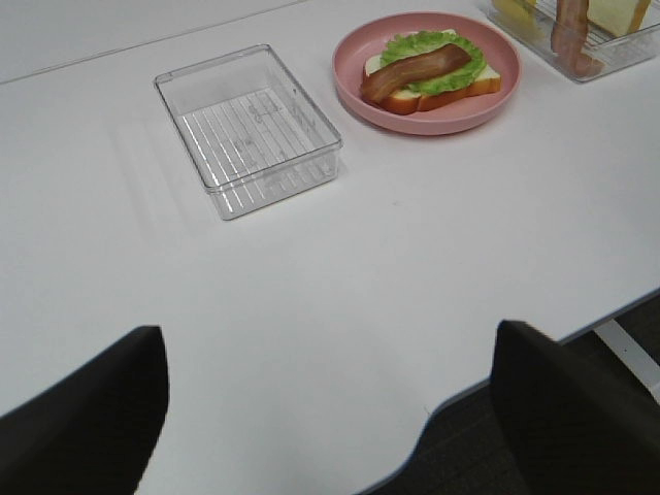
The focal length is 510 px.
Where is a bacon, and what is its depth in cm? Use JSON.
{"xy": [443, 61], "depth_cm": 55.6}
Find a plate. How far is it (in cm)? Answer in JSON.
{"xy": [464, 113], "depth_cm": 54.8}
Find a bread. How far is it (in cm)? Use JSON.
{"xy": [620, 18], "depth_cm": 61.2}
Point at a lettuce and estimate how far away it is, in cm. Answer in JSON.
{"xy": [423, 41], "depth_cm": 60.0}
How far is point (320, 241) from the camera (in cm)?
45.5
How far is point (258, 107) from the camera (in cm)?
58.1
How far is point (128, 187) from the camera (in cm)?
50.8
